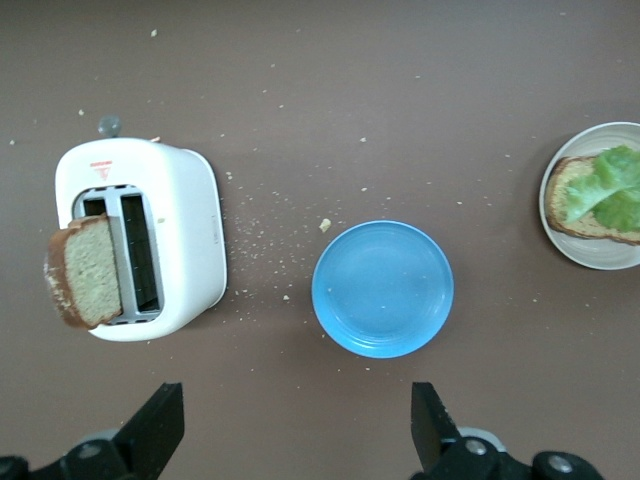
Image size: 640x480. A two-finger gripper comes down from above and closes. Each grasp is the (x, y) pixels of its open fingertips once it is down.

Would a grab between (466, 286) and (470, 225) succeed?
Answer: No

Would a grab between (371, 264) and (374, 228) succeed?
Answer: No

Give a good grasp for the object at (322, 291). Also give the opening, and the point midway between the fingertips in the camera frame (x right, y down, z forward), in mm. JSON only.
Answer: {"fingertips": [[369, 277], [376, 216]], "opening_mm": 89, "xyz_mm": [71, 4, 559]}

